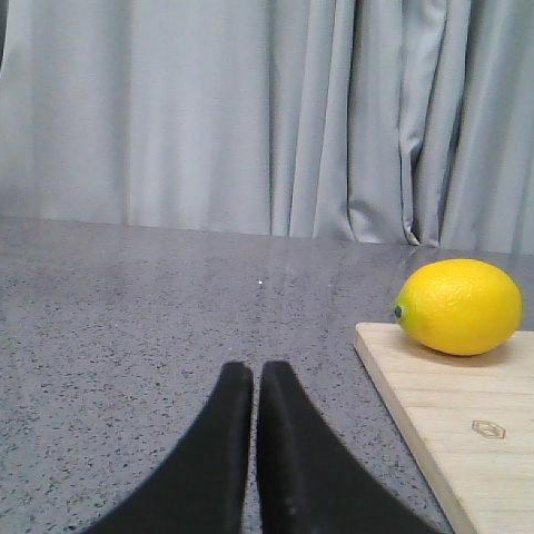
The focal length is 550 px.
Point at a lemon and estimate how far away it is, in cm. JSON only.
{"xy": [458, 305], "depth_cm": 35.6}
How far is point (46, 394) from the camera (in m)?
0.33
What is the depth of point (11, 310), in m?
0.45
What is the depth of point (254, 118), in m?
0.71
